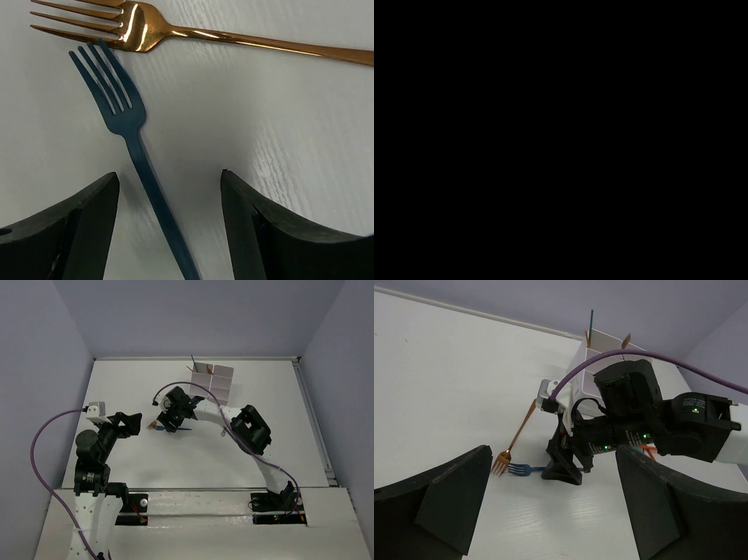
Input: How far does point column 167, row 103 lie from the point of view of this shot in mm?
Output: 152
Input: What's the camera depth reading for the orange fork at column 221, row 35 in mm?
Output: 140
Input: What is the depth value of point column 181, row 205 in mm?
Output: 163
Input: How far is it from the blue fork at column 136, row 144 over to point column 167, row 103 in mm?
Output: 28
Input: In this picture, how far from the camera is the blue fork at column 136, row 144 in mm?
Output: 153
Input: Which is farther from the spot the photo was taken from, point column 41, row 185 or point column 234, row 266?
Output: point column 41, row 185
